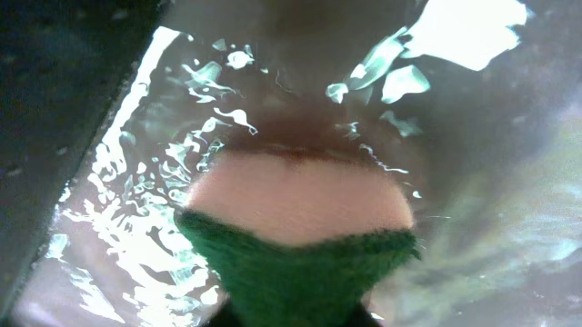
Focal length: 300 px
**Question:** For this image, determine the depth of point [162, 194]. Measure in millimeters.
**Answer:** From the lens, point [162, 194] is about 85 millimeters away.

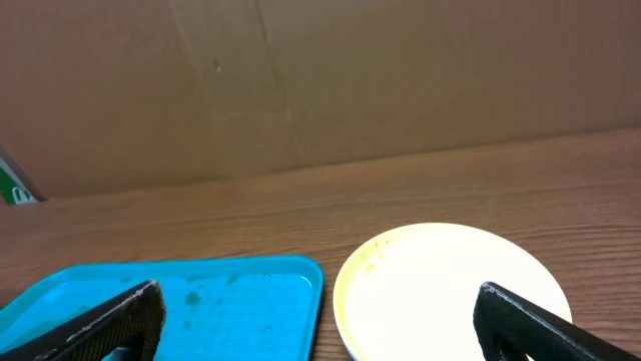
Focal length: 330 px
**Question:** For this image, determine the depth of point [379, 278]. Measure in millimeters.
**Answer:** From the lens, point [379, 278] is about 326 millimeters away.

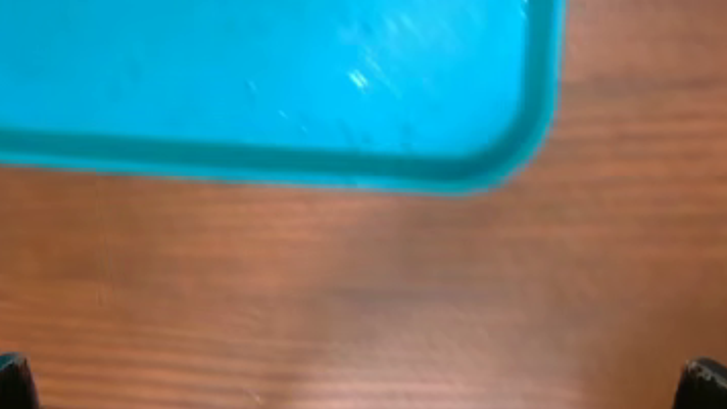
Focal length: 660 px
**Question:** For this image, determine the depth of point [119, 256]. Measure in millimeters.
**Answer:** From the lens, point [119, 256] is about 352 millimeters away.

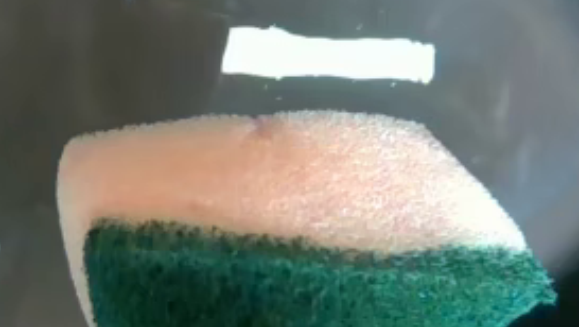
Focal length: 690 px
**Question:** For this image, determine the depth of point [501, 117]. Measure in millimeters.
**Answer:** From the lens, point [501, 117] is about 173 millimeters away.

